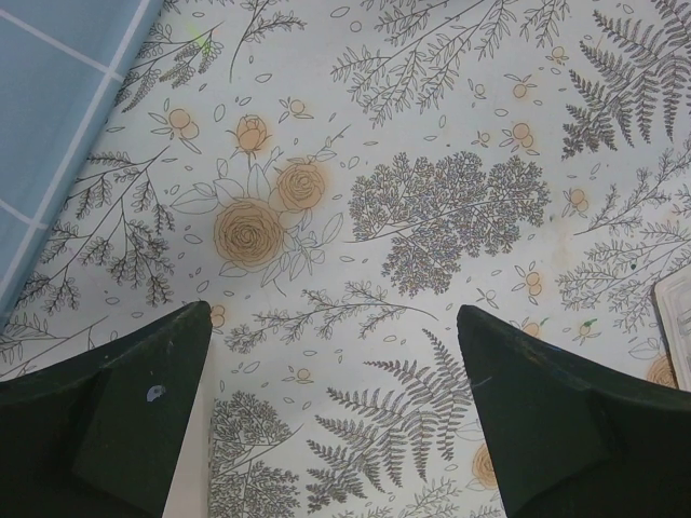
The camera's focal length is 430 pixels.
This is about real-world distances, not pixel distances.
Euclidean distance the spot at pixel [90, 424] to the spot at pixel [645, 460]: 9.2 centimeters.
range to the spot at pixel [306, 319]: 25.8 centimeters.
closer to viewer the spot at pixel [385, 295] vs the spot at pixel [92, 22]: The spot at pixel [92, 22].
